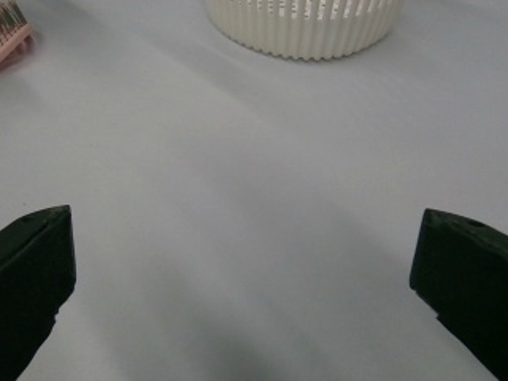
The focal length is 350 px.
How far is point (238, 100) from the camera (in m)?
0.223
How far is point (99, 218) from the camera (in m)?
0.181
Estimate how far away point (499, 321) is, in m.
0.067
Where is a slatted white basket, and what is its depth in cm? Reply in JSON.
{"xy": [307, 29], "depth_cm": 21.7}
